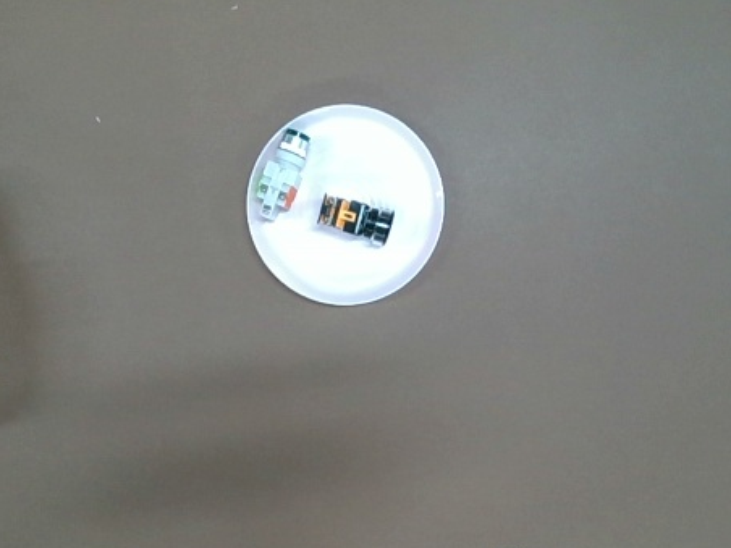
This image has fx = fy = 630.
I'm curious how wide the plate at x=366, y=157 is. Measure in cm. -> 18.5 cm
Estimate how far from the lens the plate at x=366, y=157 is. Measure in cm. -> 59.0 cm, roughly.
